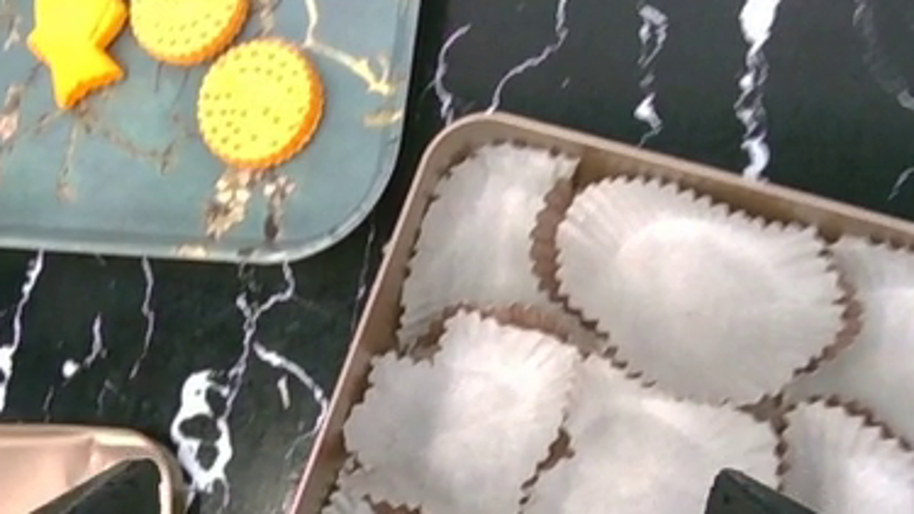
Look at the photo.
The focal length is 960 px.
Prompt: In pixel coordinates, is x of the fish seen at (84, 10) minus x of the round orange cookie seen at (262, 96) negative or positive?
Response: negative

Prompt: If one person said the round orange cookie seen at (262, 96) is left of the fish seen at (84, 10) and another said the fish seen at (84, 10) is left of the round orange cookie seen at (262, 96), which claim would be wrong, the first claim or the second claim?
Response: the first claim

Prompt: When a scanner sweeps this picture from top to bottom, does it reach the fish seen at (84, 10) later than the round orange cookie seen at (262, 96)?
Response: no

